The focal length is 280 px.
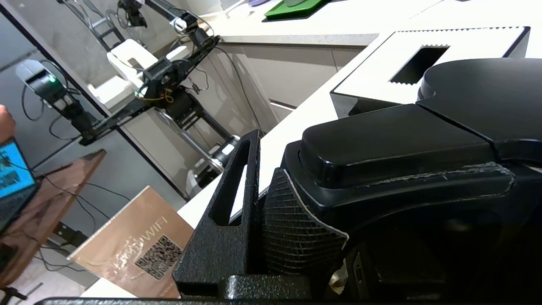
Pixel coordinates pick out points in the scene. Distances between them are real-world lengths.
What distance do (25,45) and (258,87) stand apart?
1045 mm

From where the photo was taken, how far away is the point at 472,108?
0.08 metres

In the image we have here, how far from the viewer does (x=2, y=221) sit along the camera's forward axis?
3.028 feet

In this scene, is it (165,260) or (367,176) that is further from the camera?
(165,260)

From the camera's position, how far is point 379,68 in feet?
1.02

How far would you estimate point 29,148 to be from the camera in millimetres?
1261

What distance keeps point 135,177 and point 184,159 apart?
1.066 ft

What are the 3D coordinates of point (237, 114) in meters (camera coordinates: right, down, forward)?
(-0.234, -0.282, 1.882)

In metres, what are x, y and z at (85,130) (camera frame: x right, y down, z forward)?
(-0.777, -0.104, 1.141)

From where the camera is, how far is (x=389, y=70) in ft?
0.98

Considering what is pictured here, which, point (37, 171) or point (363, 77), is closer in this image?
point (363, 77)

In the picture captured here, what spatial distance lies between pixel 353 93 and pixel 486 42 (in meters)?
0.13

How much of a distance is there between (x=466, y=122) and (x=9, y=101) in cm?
163.8

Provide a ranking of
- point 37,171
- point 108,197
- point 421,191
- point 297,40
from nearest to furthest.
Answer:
1. point 421,191
2. point 297,40
3. point 37,171
4. point 108,197

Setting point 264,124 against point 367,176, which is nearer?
point 367,176

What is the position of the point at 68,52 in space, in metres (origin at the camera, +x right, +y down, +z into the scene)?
(-1.198, -0.605, 1.607)

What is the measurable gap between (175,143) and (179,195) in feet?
1.21

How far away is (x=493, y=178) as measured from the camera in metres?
0.06

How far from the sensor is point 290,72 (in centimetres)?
119.2

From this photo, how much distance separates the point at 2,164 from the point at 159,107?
24.22 inches

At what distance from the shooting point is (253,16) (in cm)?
136.4

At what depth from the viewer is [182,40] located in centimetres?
148.3

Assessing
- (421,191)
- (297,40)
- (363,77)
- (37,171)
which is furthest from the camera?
(37,171)
